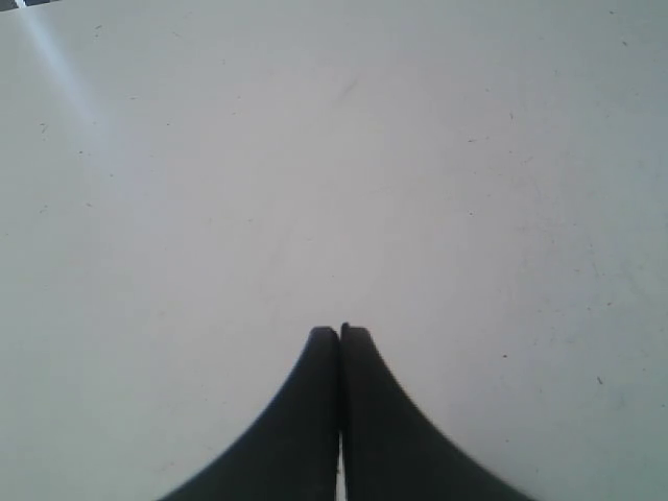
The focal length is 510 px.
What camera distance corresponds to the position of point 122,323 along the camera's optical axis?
28.6cm

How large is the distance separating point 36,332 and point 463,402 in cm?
23.2

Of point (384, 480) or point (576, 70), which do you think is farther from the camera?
point (576, 70)

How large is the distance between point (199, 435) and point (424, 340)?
0.114m

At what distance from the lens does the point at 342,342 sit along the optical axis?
0.107 meters

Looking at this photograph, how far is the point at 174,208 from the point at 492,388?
23.1 centimetres

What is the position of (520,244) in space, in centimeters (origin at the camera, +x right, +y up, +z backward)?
(10.5, -1.0, -28.8)

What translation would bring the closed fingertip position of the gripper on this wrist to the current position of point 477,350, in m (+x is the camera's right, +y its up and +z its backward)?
(0.068, -0.027, -0.127)

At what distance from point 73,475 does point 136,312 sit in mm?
87

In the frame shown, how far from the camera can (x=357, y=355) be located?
100 millimetres

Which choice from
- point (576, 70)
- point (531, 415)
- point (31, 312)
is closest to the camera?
point (531, 415)

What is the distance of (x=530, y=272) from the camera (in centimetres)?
27.4

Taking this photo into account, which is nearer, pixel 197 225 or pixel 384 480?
pixel 384 480

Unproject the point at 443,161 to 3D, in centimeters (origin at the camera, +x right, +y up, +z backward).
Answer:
(7.5, 4.5, -34.8)

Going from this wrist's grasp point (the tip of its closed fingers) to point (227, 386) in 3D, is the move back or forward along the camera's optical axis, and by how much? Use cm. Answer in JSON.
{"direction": "forward", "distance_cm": 13.1}

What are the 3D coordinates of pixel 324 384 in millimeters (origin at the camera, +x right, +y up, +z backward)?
(-1, -27, -89)

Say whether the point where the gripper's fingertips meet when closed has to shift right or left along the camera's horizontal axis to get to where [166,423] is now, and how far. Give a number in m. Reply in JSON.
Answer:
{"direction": "left", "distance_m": 0.079}

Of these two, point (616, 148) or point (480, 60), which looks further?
point (480, 60)

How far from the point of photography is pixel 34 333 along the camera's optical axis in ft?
0.947

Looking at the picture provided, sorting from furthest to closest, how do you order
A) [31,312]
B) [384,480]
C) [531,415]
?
1. [31,312]
2. [531,415]
3. [384,480]

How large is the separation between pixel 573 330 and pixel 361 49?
1.069 ft

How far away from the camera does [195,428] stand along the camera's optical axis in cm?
23.8

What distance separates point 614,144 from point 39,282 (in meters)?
0.373

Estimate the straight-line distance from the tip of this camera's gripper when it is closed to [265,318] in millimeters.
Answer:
161

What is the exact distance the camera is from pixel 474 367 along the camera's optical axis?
0.240 metres

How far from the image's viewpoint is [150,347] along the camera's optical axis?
10.72 inches

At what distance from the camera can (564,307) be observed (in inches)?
10.10
